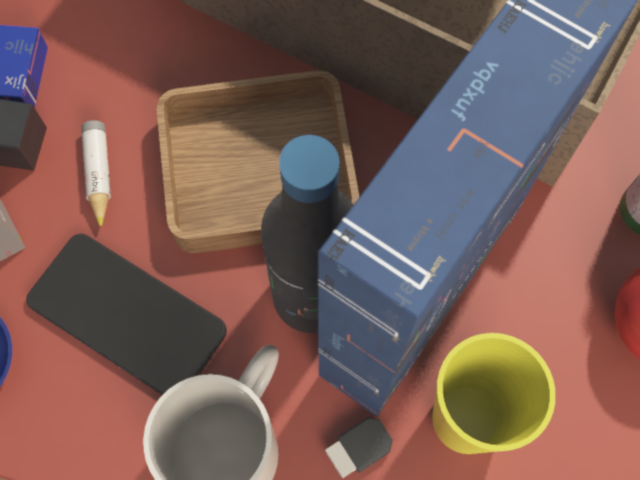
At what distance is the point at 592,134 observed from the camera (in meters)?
0.699

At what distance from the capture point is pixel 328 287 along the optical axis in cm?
41.5

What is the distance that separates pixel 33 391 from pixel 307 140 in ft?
1.039

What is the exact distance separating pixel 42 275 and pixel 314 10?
11.07 inches

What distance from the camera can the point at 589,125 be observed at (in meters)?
0.588

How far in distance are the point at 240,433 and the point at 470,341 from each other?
18.5 centimetres

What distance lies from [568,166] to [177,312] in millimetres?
324

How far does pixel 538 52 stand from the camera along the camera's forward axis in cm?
41.1

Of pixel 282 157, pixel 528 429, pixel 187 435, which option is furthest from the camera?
pixel 187 435

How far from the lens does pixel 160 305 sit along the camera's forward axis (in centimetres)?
64.1

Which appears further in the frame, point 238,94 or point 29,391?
point 238,94

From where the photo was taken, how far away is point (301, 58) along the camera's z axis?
0.717m

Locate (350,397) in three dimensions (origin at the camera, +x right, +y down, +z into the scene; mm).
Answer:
(22, 112, 623)

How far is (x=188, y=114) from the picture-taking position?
701 mm

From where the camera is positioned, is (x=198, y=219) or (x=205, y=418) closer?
(x=205, y=418)

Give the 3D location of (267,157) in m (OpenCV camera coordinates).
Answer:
(-0.041, -0.065, 0.688)

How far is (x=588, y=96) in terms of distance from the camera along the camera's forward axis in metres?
0.707
